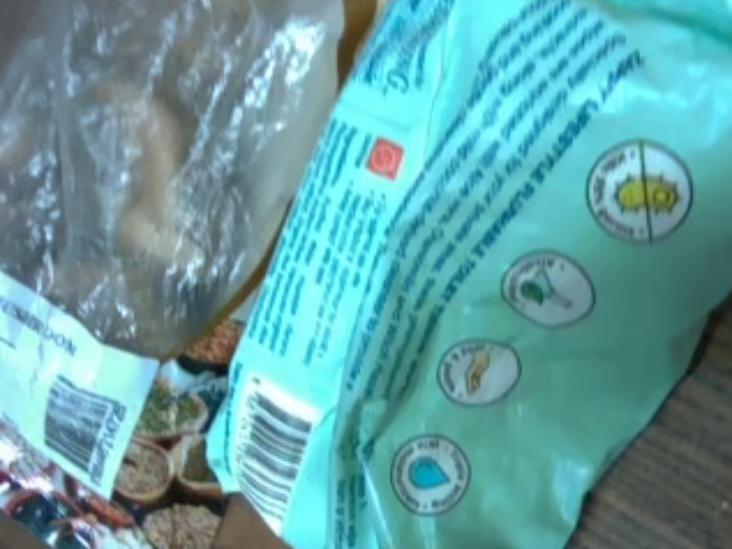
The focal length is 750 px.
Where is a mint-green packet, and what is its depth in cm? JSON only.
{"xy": [594, 118], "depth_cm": 9.1}
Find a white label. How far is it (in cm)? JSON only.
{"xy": [51, 379], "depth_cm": 14.6}
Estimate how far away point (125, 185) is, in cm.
13.8
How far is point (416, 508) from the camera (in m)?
0.12
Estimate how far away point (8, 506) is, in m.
0.17
